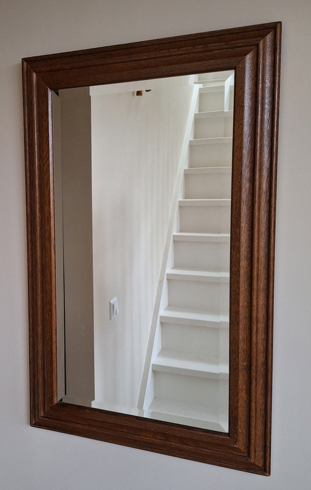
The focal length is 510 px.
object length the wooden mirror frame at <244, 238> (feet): 3.1
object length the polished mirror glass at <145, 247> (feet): 2.7
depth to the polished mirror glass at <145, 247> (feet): 4.2
